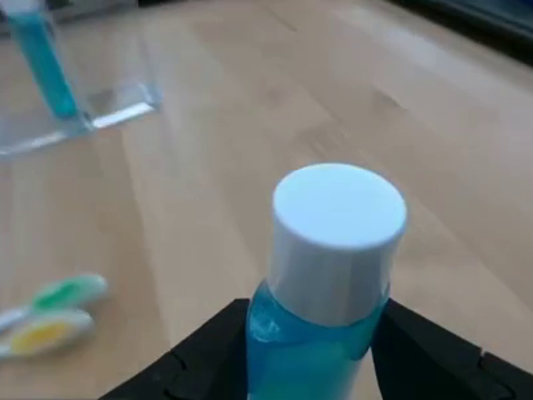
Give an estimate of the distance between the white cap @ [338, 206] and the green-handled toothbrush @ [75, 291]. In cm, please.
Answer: 16cm
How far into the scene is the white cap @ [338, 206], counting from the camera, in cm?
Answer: 7cm
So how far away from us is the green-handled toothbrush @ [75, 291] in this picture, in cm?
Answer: 19cm
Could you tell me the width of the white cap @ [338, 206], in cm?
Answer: 2cm
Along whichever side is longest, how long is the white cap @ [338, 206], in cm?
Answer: 3cm
